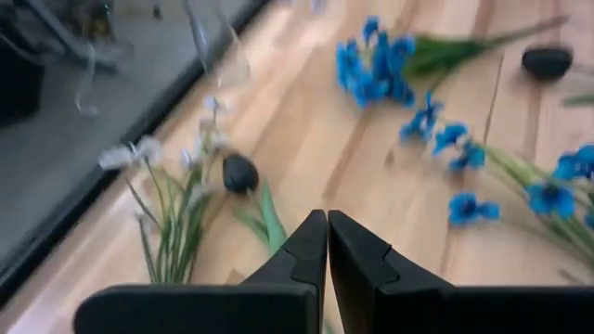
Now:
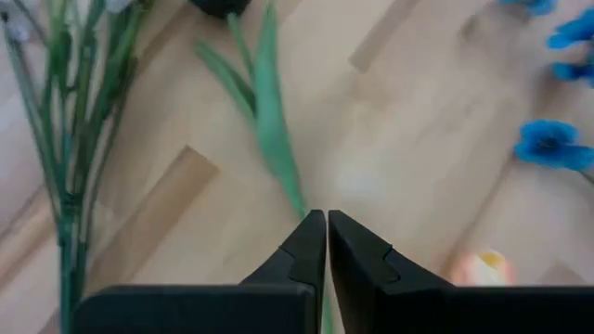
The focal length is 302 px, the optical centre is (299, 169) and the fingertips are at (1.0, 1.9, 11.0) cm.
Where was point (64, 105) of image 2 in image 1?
[167, 258]
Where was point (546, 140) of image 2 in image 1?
[465, 206]
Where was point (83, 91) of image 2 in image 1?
[176, 248]
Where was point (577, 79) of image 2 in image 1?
[465, 166]
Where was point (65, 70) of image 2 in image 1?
[168, 239]
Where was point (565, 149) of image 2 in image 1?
[477, 208]
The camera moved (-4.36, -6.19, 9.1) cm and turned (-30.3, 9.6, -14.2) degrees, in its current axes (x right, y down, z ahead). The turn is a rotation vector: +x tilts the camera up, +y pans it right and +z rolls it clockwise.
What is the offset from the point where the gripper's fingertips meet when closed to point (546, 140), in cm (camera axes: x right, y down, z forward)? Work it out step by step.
Same point in image 1: (465, 206)
Lens distortion: small
With the camera's turn undone = (465, 206) rotated by (30.3, -9.6, 14.2) degrees = (416, 78)
Disparity in x = 416 − 546 = -130 px
Pixels from centre = 416 − 299 = 117 px
Depth = (focal length × move right − pixels from centre × move ahead) / disparity = (302 × (-4.36) − 117 × 9.1) / (-130) = (-1316.72 − 1064.7) / (-130) = -2381.42 / (-130) = 18.3 cm
Right of the camera ≈ 15.2 cm
Down from the camera ≈ -1.8 cm
From the fingertips = (right, down, depth) − fingertips = (15.2, -1.8, 18.3) − (1.0, 1.9, 11.0) = (14.2, -3.7, 7.3) cm
Would closing now pinch that exact spot? no
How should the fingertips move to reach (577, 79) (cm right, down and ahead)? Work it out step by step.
Same point in image 1: (465, 166)
Lens distortion: small
With the camera's turn undone = (465, 166) rotated by (30.3, -9.6, 14.2) degrees = (435, 38)
Disparity in x = 435 − 577 = -142 px
Pixels from centre = 435 − 299 = 136 px
Depth = (focal length × move right − pixels from centre × move ahead) / disparity = (302 × (-4.36) − 136 × 9.1) / (-142) = (-1316.72 − 1237.6) / (-142) = -2554.32 / (-142) = 18.0 cm
Right of the camera ≈ 16.8 cm
Down from the camera ≈ -5.5 cm
From the fingertips = (right, down, depth) − fingertips = (16.8, -5.5, 18.0) − (1.0, 1.9, 11.0) = (15.8, -7.4, 7.0) cm
Would closing now pinch that exact spot? no
